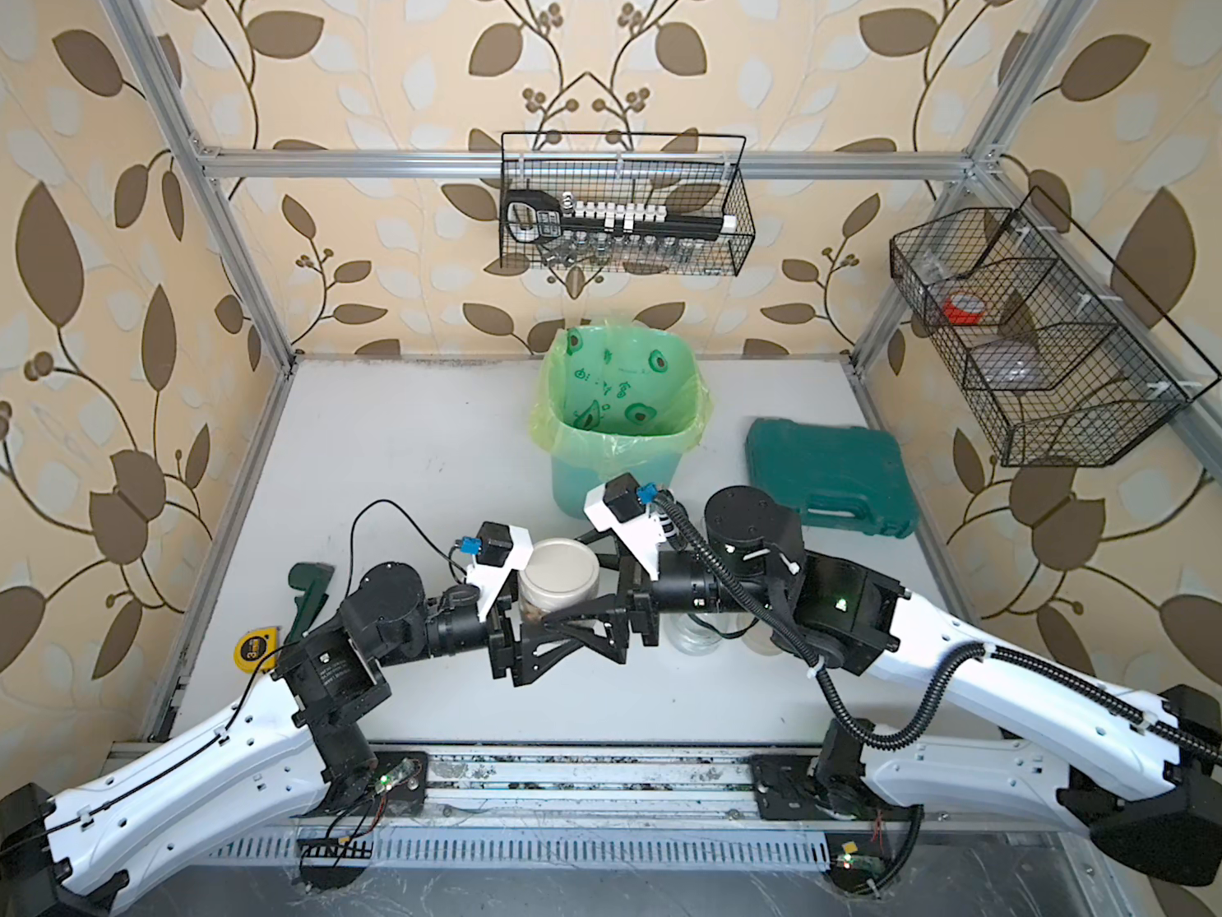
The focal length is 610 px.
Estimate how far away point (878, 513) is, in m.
0.940
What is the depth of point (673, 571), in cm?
54.0
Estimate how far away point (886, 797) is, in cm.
61.7
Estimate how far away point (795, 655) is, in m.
0.494
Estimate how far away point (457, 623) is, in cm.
57.5
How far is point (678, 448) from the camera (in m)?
0.782
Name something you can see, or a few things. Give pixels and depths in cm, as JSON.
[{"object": "aluminium base rail", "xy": [413, 783], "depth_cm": 74.7}]
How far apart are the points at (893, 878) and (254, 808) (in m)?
0.703
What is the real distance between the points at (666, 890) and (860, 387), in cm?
94.8
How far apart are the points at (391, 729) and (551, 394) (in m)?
0.520
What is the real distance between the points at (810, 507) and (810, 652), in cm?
54.8
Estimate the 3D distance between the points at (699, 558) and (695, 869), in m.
0.431
